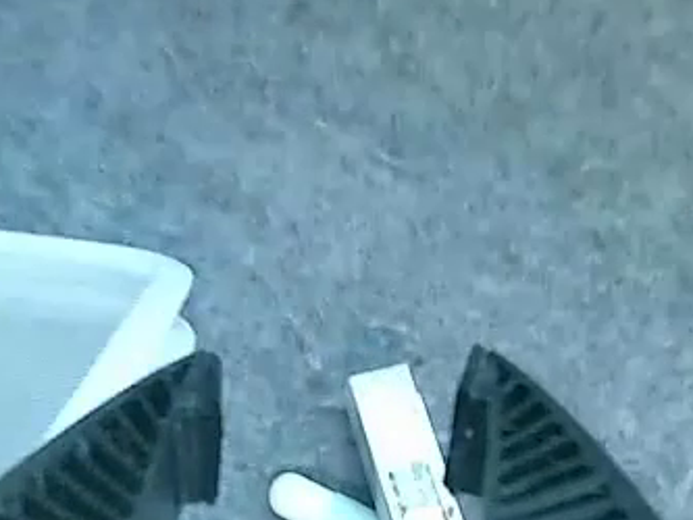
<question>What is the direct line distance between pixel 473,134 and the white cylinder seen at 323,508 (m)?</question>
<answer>0.104</answer>
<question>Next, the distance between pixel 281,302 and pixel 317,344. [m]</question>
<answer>0.014</answer>
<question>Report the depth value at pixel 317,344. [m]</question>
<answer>0.248</answer>
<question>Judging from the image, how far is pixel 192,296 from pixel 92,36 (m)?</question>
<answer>0.079</answer>
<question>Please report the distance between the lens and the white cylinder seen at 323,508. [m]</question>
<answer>0.234</answer>
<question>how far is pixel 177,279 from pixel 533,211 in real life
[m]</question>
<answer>0.096</answer>
